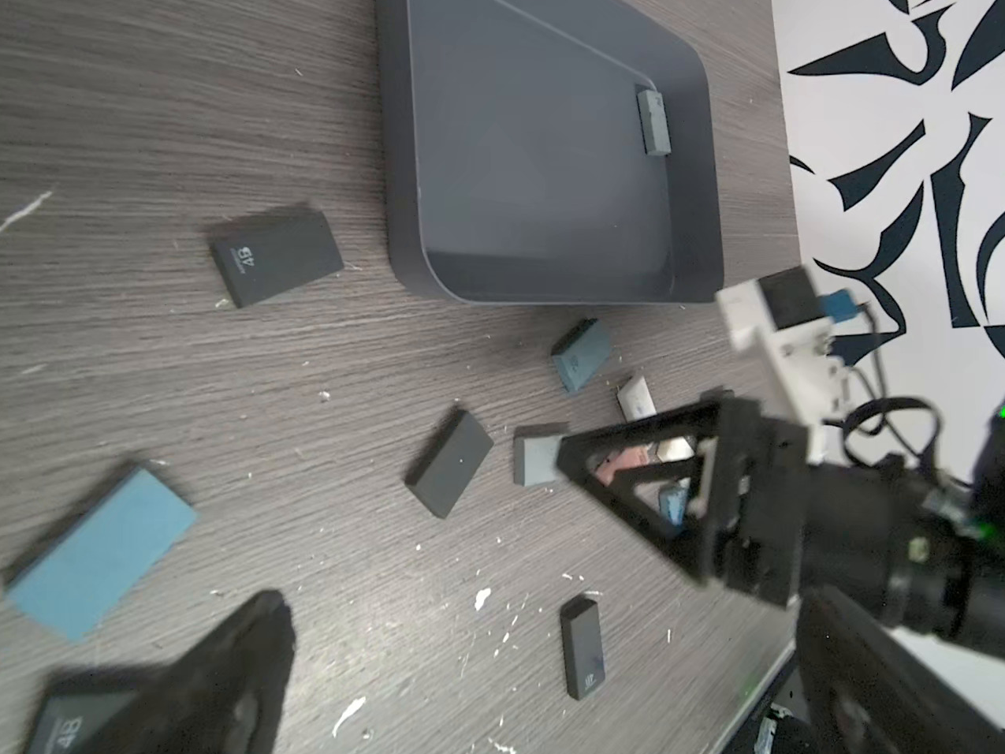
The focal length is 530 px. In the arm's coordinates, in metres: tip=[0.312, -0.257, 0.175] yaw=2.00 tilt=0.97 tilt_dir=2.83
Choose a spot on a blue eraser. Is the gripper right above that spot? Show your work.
Blue eraser: at (82, 576)
Spot straight below the gripper: (249, 520)
Error right in the image: about -0.050 m
Error up in the image: about -0.010 m
Image right, in the arm's axes = (cos(yaw), sin(yaw)) = (cos(2.00), sin(2.00)) = (-0.416, 0.909)
Image up, in the arm's axes = (-sin(yaw), cos(yaw)) = (-0.909, -0.416)
Move = error right * image right + error up * image up = -0.050 * (-0.416, 0.909) + (-0.010) * (-0.909, -0.416) = (0.030, -0.041) m
New position = tip + move = (0.312, -0.257) + (0.030, -0.041) = (0.342, -0.298) m
Length of the move = sqrt(0.030^2 + (-0.041)^2) = 0.051 m
Lined up (within 0.02 m)? 0.051 >= 0.02, so no
